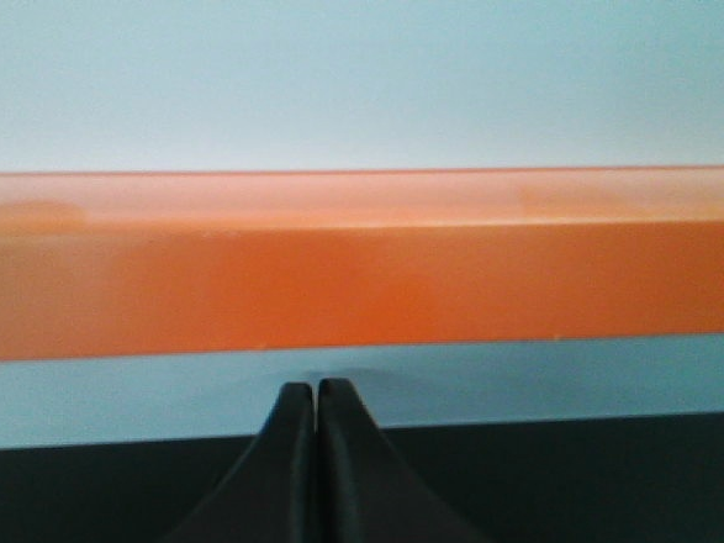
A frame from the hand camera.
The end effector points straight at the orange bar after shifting 4.1 centimeters left and 3.7 centimeters up.
